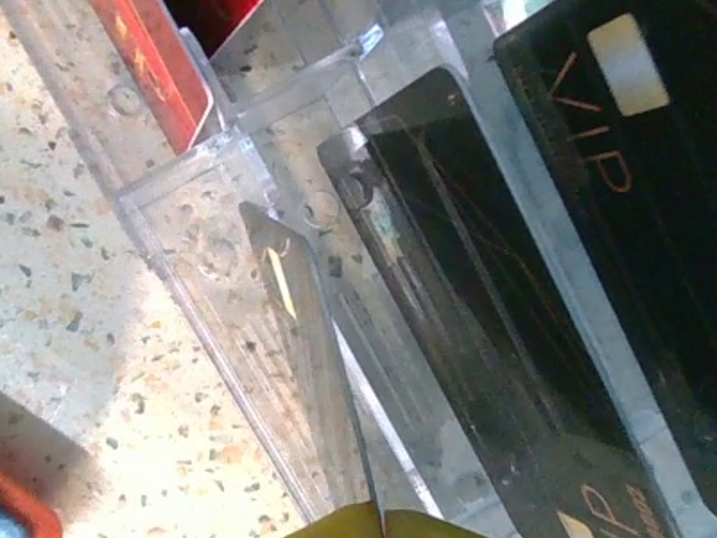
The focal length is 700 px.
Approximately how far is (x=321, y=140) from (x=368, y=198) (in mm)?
23

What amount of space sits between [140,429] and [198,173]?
5.7 cm

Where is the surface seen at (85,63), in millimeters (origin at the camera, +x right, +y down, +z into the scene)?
(-55, -41, 143)

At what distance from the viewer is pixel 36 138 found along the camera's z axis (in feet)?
0.47

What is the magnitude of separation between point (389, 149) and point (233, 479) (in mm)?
85

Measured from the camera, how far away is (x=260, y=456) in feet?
0.51

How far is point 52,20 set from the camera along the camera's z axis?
0.14 metres

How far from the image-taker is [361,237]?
0.471 ft

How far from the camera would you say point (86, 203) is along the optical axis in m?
0.15

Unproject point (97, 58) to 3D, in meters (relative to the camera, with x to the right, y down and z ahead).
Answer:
(-0.052, -0.042, 0.143)

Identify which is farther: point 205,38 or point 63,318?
point 63,318

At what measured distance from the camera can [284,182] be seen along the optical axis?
0.15 m

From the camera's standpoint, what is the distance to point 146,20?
106 mm

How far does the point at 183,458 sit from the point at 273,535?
0.03 m

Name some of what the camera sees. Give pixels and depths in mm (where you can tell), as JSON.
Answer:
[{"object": "clear plastic tray", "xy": [187, 234]}, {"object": "thin dark credit card", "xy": [312, 341], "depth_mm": 146}]

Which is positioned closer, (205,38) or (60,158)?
(205,38)

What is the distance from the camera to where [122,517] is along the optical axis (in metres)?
0.15
